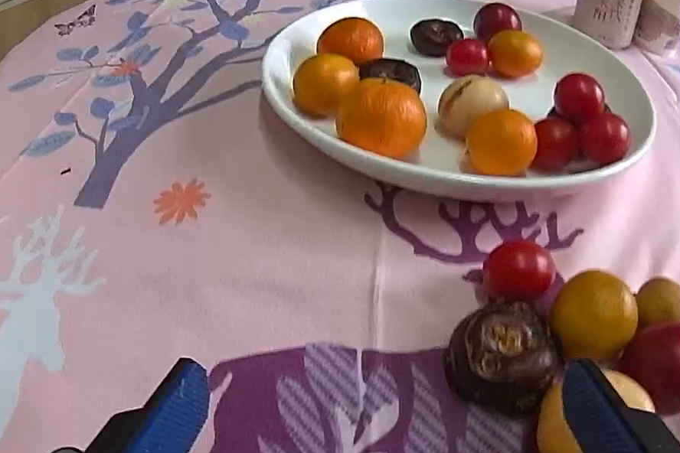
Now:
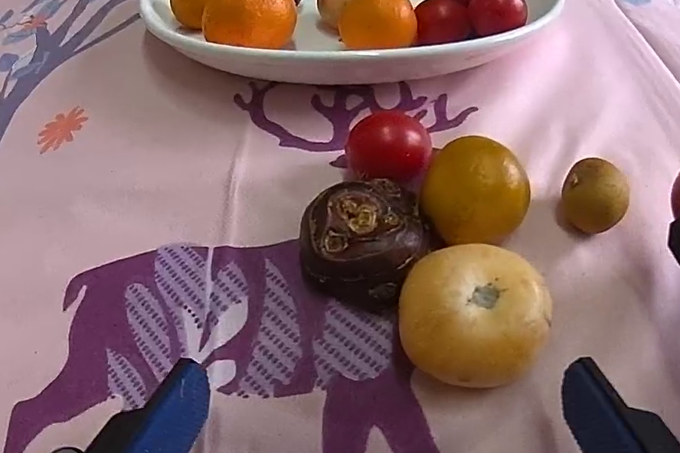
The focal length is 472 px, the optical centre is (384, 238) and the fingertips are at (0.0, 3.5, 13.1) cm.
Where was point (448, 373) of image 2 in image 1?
out of view
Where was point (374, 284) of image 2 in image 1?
[519, 396]
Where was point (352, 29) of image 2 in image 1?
[480, 148]
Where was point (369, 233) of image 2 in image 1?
[517, 355]
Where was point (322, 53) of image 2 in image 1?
[459, 175]
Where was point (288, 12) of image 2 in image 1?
[422, 122]
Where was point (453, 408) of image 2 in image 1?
out of view
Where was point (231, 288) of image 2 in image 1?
[383, 389]
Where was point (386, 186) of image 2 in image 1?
[524, 310]
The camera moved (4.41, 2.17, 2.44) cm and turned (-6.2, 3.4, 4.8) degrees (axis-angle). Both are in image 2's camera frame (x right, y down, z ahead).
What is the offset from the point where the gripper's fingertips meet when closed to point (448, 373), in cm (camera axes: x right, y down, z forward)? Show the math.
Match in image 1: out of view, so can't triangulate
Estimated depth ~ 11.7 cm
Right of the camera ~ 1.6 cm
Down from the camera ~ 3.5 cm
From the fingertips = (right, down, depth) - fingertips = (1.6, 3.5, 11.7) - (0.0, 3.5, 13.1) = (1.6, 0.0, -1.4) cm
Is that point where the fingertips would close? yes
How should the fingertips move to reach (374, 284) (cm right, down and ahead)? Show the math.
Match in image 1: (519, 396)
Lens distortion: too large to triangulate
Estimated depth ~ 13.9 cm
Right of the camera = (x - centre x) * depth / focal length = (374 - 384) * 13.9 / 472 = -0.3 cm
Down from the camera = (y - centre y) * depth / focal length = (284 - 238) * 13.9 / 472 = 1.4 cm
From the fingertips = (right, down, depth) - fingertips = (-0.3, 1.4, 13.9) - (0.0, 3.5, 13.1) = (-0.3, -2.1, 0.8) cm
Is that point where the fingertips would close? no
